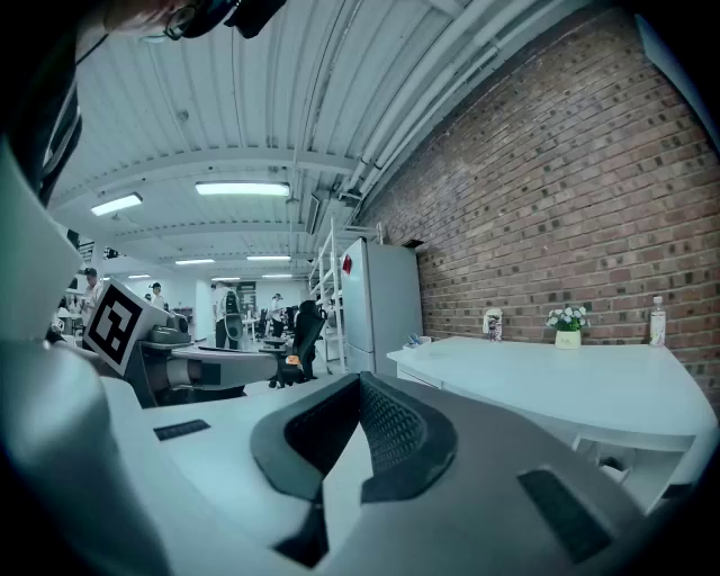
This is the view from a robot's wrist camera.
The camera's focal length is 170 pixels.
Work out how far the spot at <251, 232> is from the camera's viewpoint. (in metres) Tell me briefly.
=> Its depth is about 3.11 m.
How far is the spot at <505, 291> from where the picture was taken? (in metres) Tell me briefly.
=> It's about 0.81 m away.
depth from camera for the spot at <230, 253>
(in metres) Tell me briefly.
=> The camera is 3.85 m from the spot at <230, 253>.
Is the spot at <316, 186> farther from the camera than the spot at <277, 347>, or is it the other way around? Tell me briefly.
=> It would be the spot at <316, 186>.
What is the distance between the camera and the spot at <372, 194>? (in metres) Tell me briefly.
=> Roughly 2.28 m from the viewpoint.
what is distance of the spot at <370, 228> to the camera
(in metres) Tell me briefly.
=> Estimated at 2.00 m.
